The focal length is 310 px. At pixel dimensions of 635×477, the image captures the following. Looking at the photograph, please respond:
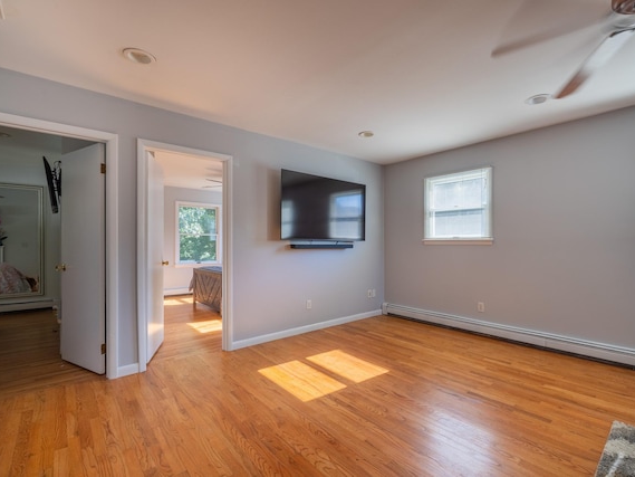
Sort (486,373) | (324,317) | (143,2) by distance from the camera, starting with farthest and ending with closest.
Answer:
(324,317), (486,373), (143,2)

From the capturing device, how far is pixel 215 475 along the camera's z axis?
1639mm

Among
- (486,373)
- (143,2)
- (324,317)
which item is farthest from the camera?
(324,317)

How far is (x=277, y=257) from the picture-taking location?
3.92 meters

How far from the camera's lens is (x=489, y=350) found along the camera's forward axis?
341 cm

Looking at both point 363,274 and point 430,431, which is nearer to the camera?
point 430,431

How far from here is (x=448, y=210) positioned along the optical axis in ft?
14.3

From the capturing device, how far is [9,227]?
548 centimetres

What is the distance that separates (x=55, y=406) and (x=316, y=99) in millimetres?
3206

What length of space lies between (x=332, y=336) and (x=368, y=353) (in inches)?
28.5

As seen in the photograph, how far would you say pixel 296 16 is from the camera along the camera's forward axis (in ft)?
5.86

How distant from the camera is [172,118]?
10.3 ft

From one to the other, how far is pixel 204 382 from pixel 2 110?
8.57 ft

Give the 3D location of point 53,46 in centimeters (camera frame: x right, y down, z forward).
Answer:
(-175, -127, 211)

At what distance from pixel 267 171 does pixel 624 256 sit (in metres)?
3.88

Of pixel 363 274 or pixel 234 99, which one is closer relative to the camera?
pixel 234 99

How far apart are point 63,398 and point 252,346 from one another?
1.68m

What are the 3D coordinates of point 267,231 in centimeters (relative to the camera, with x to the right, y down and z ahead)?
(-61, -8, 382)

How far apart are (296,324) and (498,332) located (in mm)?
2570

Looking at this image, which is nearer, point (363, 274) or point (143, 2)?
point (143, 2)

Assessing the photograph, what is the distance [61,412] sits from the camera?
2.26 metres

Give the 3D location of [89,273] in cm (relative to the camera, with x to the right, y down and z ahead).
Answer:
(-209, 32, 292)

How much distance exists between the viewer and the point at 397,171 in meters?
5.01
